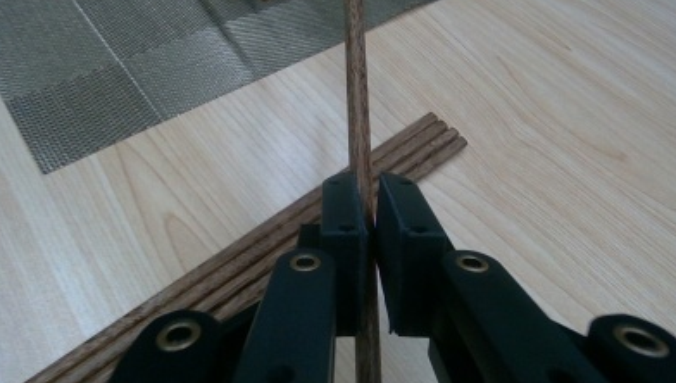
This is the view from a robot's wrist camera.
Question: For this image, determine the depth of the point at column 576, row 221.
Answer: 0.195 meters

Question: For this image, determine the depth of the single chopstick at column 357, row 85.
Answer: 0.124 meters

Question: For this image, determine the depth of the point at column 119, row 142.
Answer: 0.175 meters

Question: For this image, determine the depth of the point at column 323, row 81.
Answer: 0.216 meters

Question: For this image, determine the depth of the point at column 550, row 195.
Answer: 0.200 meters

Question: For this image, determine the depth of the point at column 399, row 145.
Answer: 0.194 meters

